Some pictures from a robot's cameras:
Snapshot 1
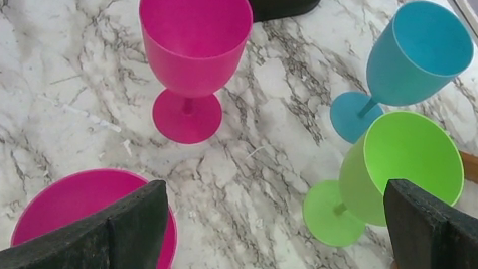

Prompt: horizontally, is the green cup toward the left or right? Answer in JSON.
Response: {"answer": "right"}

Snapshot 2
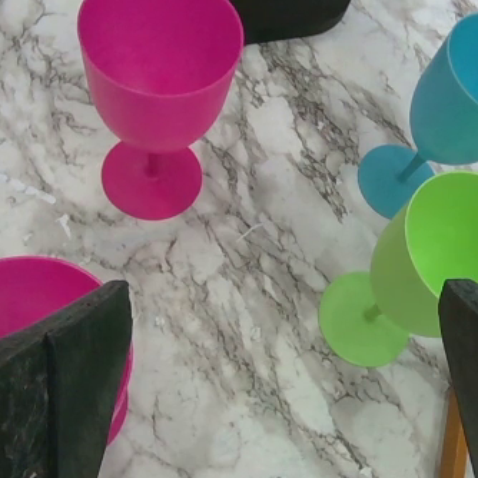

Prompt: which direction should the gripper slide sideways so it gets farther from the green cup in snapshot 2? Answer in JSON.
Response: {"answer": "left"}

